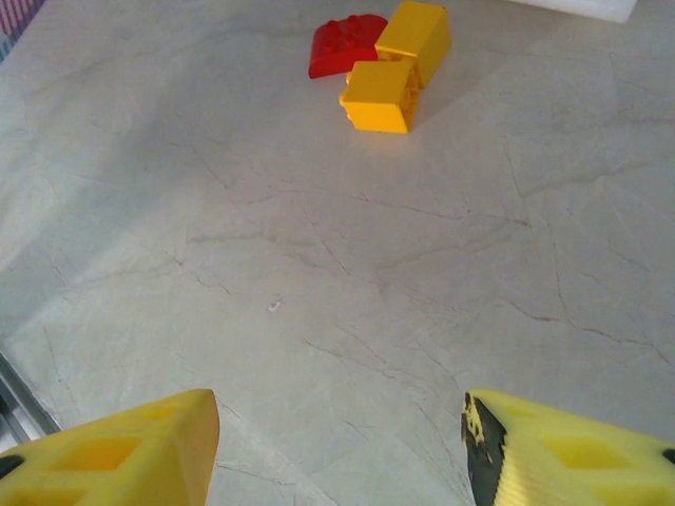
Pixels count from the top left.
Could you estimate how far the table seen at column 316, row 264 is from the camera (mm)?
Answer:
271 millimeters.
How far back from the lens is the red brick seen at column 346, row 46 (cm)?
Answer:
29.2 centimeters.
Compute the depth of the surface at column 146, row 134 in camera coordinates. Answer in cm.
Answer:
37.2 centimeters.
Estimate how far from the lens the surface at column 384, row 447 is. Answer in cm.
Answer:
22.3 centimeters.
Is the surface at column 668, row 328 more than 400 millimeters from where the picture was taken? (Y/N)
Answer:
N.
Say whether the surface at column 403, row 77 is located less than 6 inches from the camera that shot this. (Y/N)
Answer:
N.
